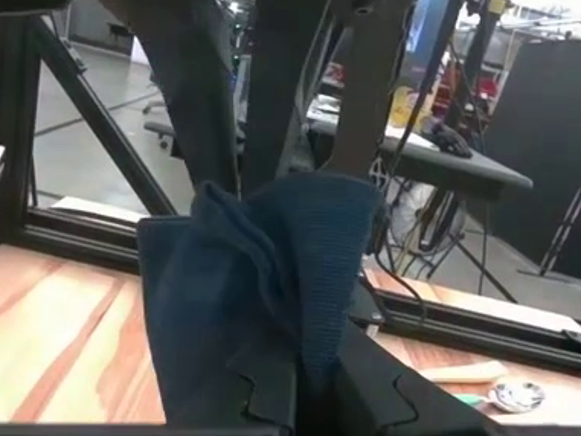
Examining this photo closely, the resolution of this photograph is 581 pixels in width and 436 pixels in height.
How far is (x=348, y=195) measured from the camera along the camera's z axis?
96 mm

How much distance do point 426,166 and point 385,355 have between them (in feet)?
3.232

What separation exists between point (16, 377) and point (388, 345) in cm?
35.9

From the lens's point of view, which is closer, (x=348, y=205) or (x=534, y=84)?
(x=348, y=205)

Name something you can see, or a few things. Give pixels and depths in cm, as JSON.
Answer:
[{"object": "napkin", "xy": [287, 290], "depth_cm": 9.7}]

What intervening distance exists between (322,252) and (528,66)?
4.627 metres

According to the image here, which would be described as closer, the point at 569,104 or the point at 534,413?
the point at 534,413

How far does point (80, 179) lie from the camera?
2790 mm

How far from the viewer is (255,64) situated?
115 millimetres

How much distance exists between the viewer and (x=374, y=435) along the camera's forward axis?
0.060 m

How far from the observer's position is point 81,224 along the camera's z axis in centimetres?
55.5

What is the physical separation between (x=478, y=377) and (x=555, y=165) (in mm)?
3716

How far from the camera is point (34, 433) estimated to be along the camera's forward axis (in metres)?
0.033

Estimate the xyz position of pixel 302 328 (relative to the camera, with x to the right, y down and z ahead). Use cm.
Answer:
(0.2, 2.0, 9.0)

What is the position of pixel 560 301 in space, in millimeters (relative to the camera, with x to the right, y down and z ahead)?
(1748, 545, 3335)

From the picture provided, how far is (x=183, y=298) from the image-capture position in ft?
0.370

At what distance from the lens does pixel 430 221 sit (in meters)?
1.510

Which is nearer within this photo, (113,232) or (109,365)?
(109,365)
